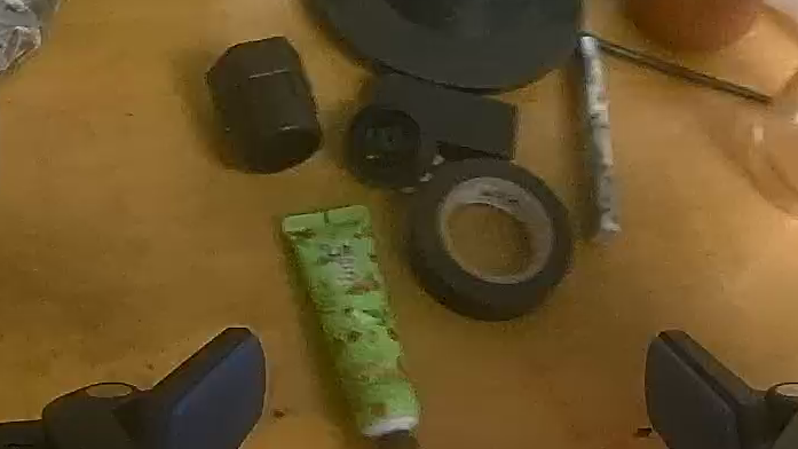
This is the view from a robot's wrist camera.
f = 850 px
For someone standing opposite the camera and facing it, is the small black cylinder near (261, 105) to their right or left of the black tape roll? -> Right
Suppose the picture is reflected across a vertical line. Would the black tape roll then sit to the right or left of the green tube? -> Left
When a scanner sweeps this picture from top to bottom, does it reach the black tape roll earlier than the green tube? -> Yes
